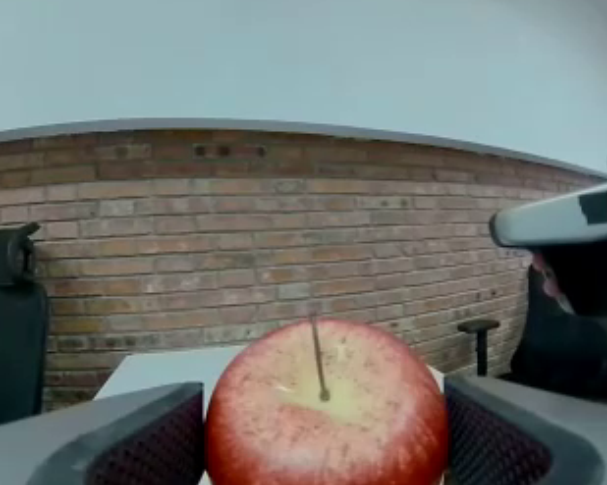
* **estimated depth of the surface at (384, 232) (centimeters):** 105.5
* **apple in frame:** true
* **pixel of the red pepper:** not found
